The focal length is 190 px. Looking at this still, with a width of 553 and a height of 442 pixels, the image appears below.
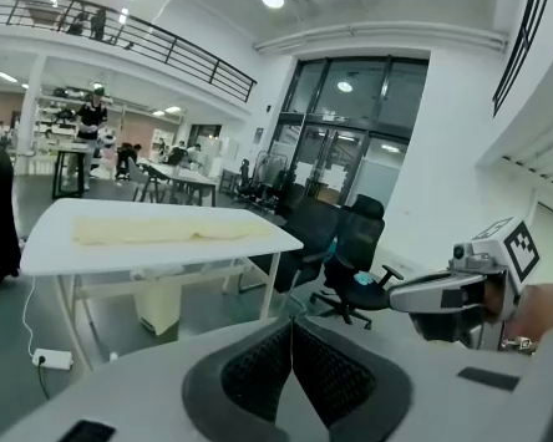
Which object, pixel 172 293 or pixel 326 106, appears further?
pixel 326 106

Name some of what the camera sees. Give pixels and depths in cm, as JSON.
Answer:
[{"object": "pale strip", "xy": [166, 230], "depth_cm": 70.9}]

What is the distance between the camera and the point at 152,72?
3.247 m

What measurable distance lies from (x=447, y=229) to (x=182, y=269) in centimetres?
361.0

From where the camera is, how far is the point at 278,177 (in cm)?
456.4

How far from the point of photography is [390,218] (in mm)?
3017

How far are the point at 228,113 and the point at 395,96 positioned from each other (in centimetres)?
440.8

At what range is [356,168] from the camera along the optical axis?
3.720 m

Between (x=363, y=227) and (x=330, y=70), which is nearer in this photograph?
(x=363, y=227)

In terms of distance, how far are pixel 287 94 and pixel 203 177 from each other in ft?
13.200

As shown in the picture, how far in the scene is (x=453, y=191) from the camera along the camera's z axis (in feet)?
7.591

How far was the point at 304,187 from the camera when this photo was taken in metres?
4.566

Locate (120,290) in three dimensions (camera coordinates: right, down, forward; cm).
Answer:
(-71.7, 31.2, 70.3)

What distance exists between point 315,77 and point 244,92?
220.3 centimetres

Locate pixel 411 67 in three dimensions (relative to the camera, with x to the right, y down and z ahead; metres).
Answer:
(2.880, -3.406, 2.855)

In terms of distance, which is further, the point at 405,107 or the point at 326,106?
the point at 326,106

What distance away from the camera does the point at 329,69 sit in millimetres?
4145

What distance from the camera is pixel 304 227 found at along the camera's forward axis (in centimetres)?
160.8
